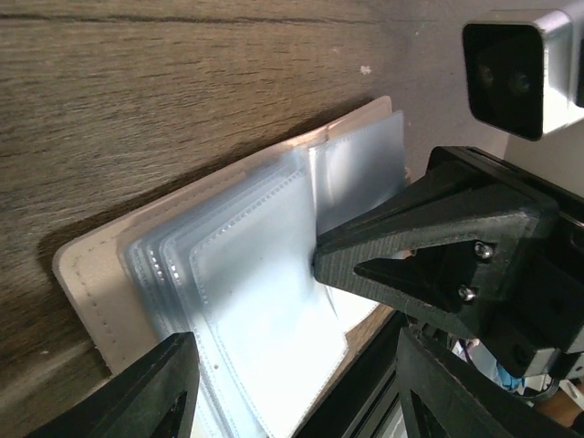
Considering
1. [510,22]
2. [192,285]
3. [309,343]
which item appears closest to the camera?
[192,285]

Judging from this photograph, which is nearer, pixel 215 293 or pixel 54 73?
pixel 54 73

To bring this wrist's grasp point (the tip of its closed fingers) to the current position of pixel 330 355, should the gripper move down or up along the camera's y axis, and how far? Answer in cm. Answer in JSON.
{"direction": "down", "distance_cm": 2.5}

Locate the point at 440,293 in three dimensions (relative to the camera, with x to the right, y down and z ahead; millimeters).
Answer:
(63, 31, 154)

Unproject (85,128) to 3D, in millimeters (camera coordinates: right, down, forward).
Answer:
(-47, -21, 79)

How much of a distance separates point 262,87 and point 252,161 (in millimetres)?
25

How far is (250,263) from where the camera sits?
4.34 inches

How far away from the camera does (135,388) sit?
63 mm

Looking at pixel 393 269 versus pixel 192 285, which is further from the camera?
pixel 393 269

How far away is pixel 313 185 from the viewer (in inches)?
5.33

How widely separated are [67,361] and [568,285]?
155mm

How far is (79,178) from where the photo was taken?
0.080 meters

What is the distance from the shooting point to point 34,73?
0.071 m

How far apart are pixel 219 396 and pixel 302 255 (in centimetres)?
5.4

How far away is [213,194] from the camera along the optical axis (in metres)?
0.106

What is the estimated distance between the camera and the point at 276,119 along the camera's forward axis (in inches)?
4.97

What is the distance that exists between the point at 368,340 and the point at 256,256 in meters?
0.146

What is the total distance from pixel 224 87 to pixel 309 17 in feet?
0.161

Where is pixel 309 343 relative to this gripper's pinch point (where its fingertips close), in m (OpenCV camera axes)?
(0.005, 0.015, 0.051)

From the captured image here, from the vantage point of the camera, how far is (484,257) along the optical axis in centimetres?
13.5

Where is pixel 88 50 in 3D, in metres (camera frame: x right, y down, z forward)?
(-0.045, -0.037, 0.077)

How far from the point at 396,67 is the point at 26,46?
0.543 ft

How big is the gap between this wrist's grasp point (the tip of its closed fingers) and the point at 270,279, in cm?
3.1

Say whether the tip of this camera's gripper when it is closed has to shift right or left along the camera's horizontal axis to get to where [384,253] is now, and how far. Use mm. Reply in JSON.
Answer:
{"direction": "right", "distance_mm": 33}

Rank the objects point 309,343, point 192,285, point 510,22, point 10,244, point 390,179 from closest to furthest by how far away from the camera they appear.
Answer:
point 10,244 → point 192,285 → point 510,22 → point 309,343 → point 390,179

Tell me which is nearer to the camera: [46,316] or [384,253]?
[46,316]

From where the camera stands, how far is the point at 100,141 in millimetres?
82
